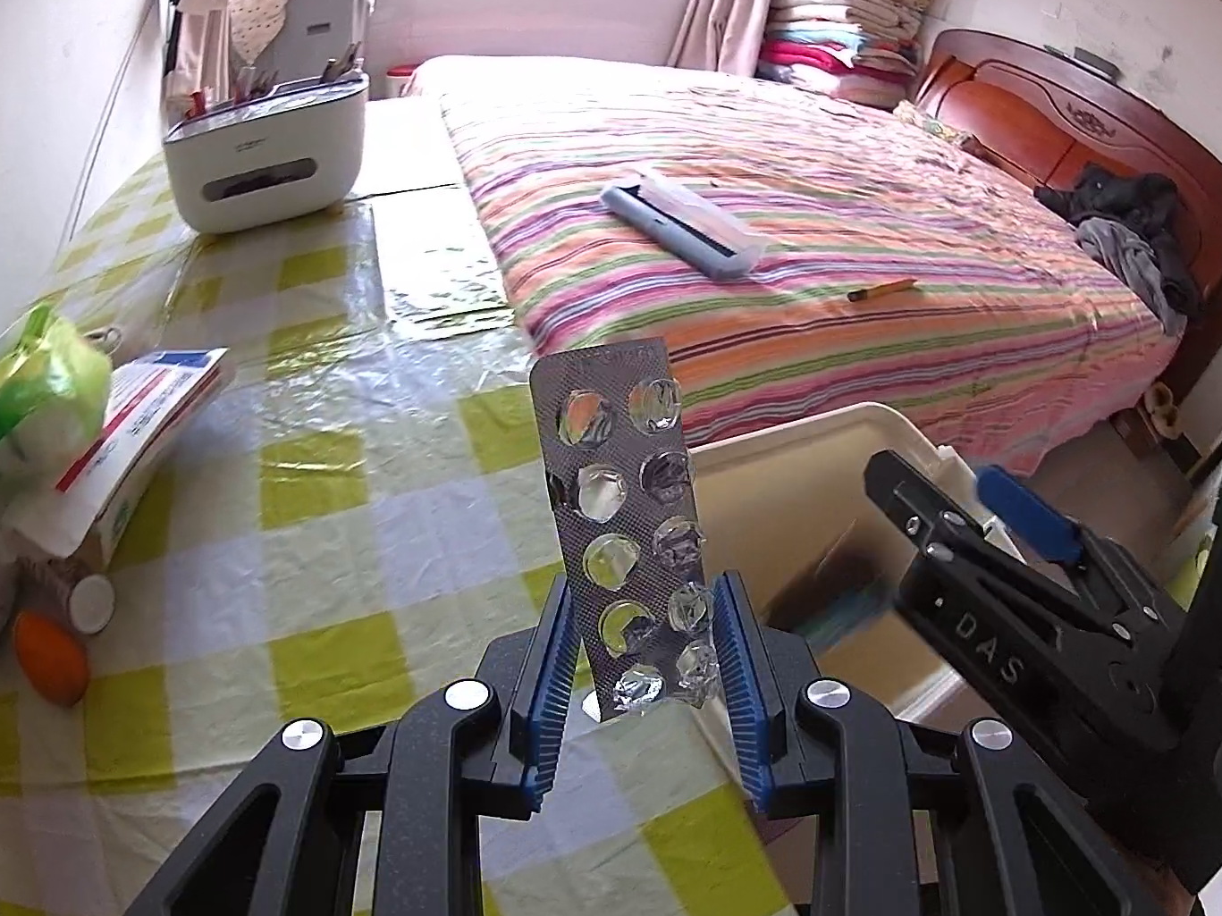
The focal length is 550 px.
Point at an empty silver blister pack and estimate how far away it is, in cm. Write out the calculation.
Location: (626, 525)
Opposite edges: (597, 347), (661, 700)
Size in pixels = sqrt((661 - 597)^2 + (700 - 347)^2) = 359 px
Physical size: about 8.3 cm
Depth = focal length * physical size / size in pixels = 550 * 8.3 / 359 = 12.7 cm
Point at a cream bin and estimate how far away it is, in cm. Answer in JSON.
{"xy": [820, 426], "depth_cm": 30.9}
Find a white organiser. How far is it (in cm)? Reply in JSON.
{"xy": [270, 141], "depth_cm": 32.2}
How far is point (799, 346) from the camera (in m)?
0.394
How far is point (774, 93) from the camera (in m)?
1.280
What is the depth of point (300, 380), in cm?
27.4
